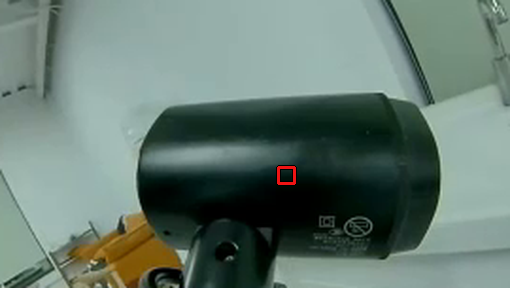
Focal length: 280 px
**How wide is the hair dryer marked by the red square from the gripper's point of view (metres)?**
Approx. 0.065 m.

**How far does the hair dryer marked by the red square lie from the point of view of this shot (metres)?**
Approx. 0.108 m.

